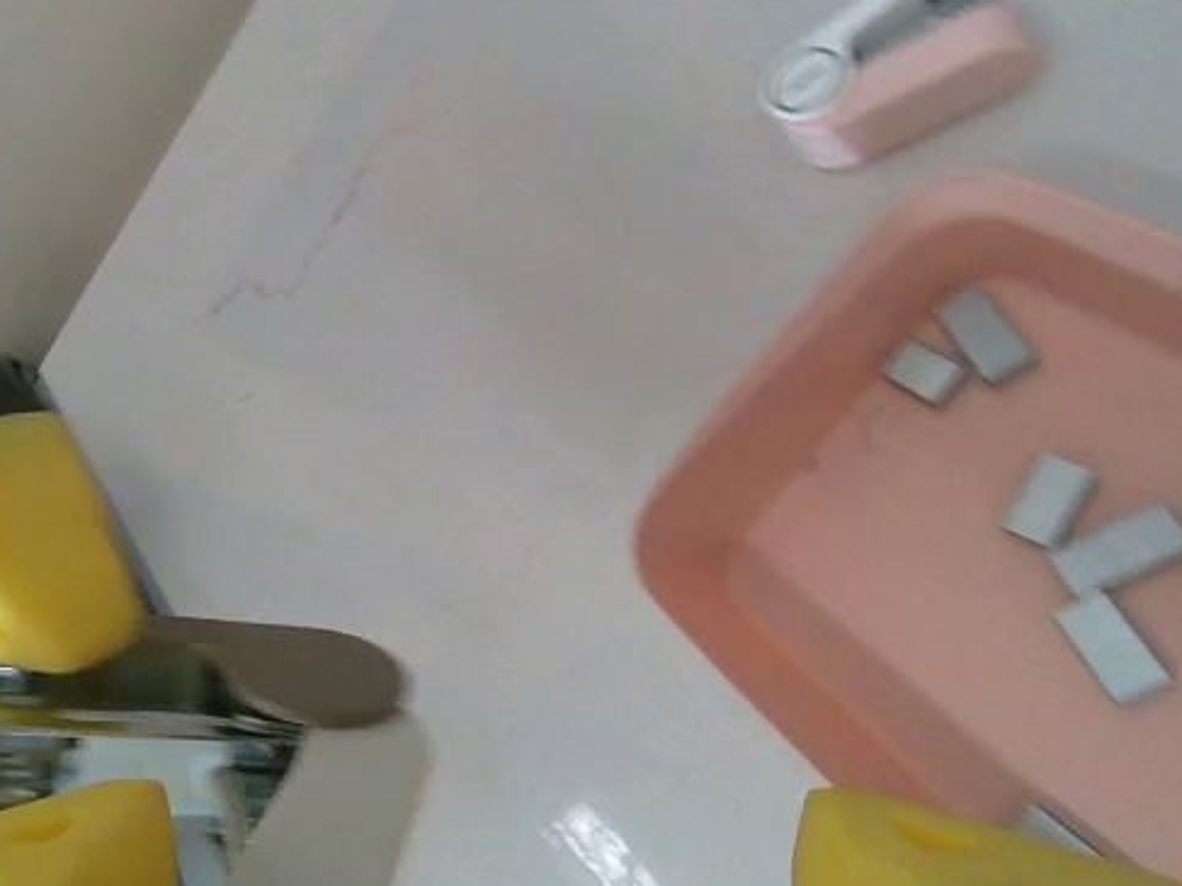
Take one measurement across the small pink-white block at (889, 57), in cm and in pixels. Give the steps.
Physical size ~ 4.5 cm
Opposite edges: (852, 2), (937, 130)
Size in pixels = sqrt((937 - 852)**2 + (130 - 2)**2) = 154 px
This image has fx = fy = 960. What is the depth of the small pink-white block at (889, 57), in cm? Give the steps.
Distance from the camera = focal length * physical size / size in pixels = 960 * 4.5 / 154 = 28.1 cm
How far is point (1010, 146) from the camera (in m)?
0.262
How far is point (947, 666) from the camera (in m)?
0.233
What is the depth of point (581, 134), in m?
0.369
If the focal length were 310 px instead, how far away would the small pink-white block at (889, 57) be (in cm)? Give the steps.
Distance from the camera = focal length * physical size / size in pixels = 310 * 4.5 / 154 = 9.1 cm
